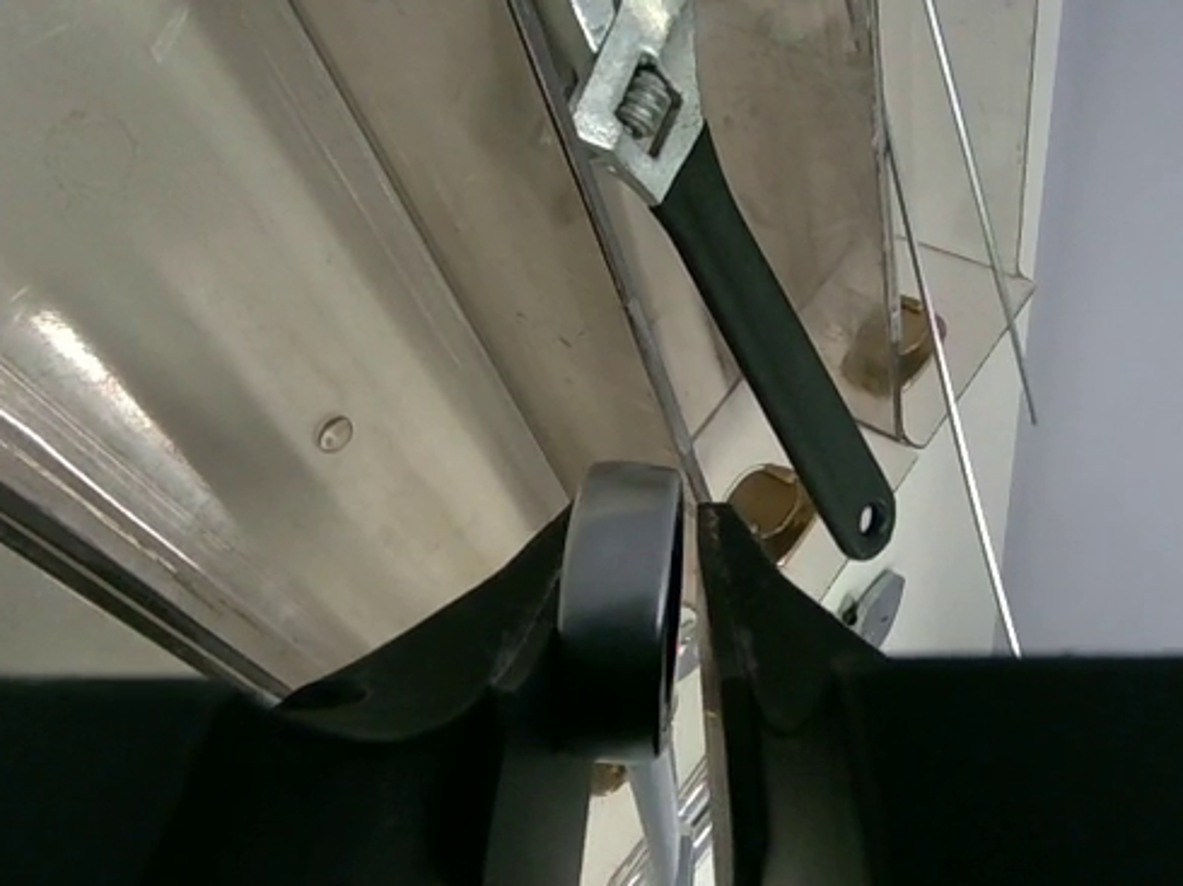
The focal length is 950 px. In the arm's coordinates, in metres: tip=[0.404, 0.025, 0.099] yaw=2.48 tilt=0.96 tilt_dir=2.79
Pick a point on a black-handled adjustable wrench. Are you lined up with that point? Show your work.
Black-handled adjustable wrench: at (725, 276)
Going straight down, the gripper lands at: (345, 356)
Gap right in the picture ≈ 0.075 m
Gap up in the picture ≈ -0.002 m
Picture right, in the arm's axes = (cos(yaw), sin(yaw)) = (cos(2.48), sin(2.48)) = (-0.789, 0.614)
Picture up, in the arm's axes = (-sin(yaw), cos(yaw)) = (-0.614, -0.789)
Move = gap right * picture right + gap up * picture up = 0.075 * (-0.789, 0.614) + (-0.002) * (-0.614, -0.789) = (-0.058, 0.048) m
Target = tip + move = (0.404, 0.025) + (-0.058, 0.048) = (0.346, 0.073) m
Distance to move = sqrt((-0.058)^2 + 0.048^2) = 0.075 m
Lined up (within 0.02 m)? 0.075 >= 0.02, so no
